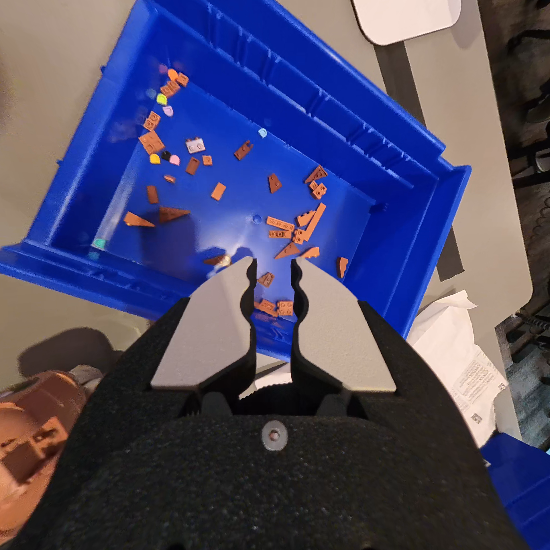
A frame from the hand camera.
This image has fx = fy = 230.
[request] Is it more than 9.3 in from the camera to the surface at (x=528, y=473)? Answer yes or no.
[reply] yes
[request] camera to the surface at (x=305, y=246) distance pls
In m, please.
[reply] 0.274
